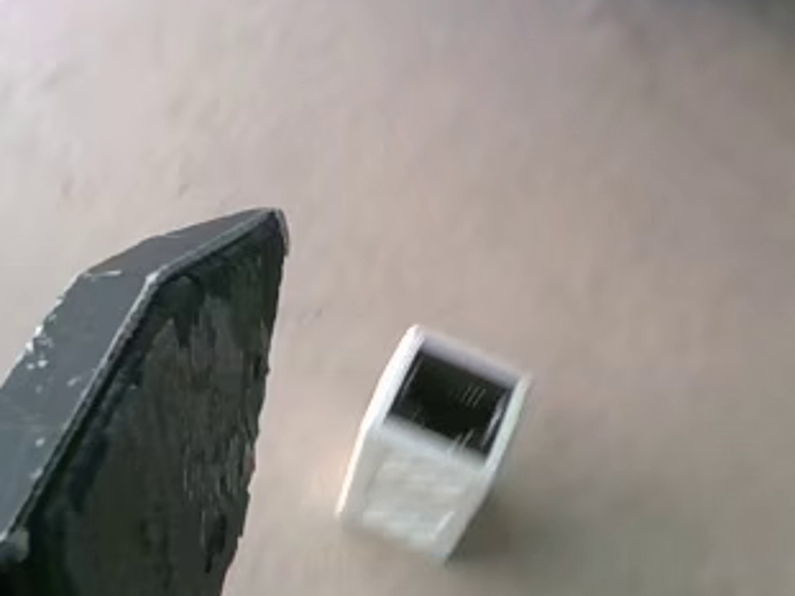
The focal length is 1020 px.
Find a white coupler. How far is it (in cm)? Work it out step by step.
Pixel: (433, 441)
Opposite edges: (363, 417), (496, 471)
Span in the image = sqrt((496 - 363)^2 + (471 - 417)^2) = 144 px
Physical span: about 1.8 cm
Depth = focal length * physical span / span in the image = 1020 * 1.8 / 144 = 12.8 cm
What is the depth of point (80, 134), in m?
0.19
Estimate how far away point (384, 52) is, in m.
0.22
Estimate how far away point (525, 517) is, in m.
0.16
